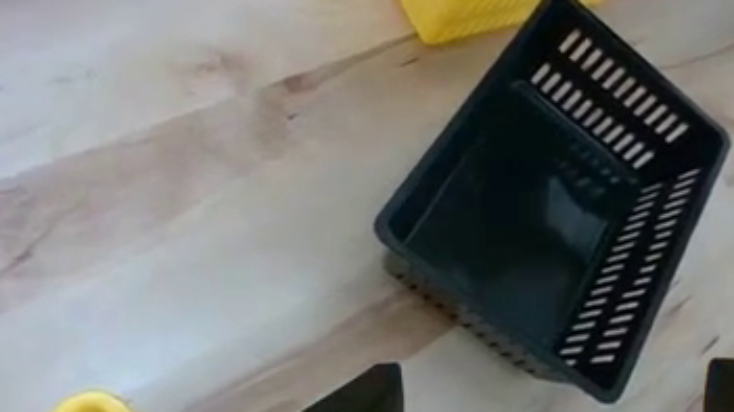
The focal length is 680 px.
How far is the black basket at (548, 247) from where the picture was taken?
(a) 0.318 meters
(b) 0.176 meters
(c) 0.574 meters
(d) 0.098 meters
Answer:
(a)
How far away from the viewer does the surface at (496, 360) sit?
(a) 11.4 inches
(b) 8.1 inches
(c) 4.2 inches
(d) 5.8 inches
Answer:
(a)
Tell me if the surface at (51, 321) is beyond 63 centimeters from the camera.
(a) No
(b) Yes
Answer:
(a)
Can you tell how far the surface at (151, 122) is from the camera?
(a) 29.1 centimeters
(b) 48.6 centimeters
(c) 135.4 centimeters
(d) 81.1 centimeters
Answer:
(a)
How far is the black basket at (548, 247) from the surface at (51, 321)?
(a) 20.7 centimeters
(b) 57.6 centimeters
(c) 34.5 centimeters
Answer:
(a)
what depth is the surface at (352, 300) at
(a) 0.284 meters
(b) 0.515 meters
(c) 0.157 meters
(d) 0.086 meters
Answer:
(a)
